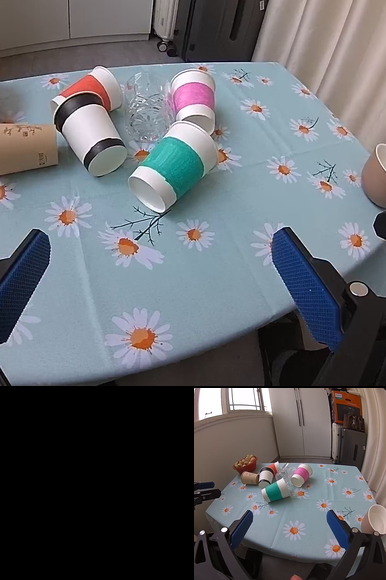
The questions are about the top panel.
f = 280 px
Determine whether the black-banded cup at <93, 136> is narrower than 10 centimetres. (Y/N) Y
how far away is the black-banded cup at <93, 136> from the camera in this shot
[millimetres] 312 millimetres
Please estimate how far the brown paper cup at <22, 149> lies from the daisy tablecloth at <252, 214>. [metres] 0.290 metres
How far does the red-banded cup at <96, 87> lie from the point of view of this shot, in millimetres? 372 millimetres
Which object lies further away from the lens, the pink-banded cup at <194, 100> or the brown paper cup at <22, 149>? The pink-banded cup
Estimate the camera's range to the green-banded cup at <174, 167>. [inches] 11.4 inches
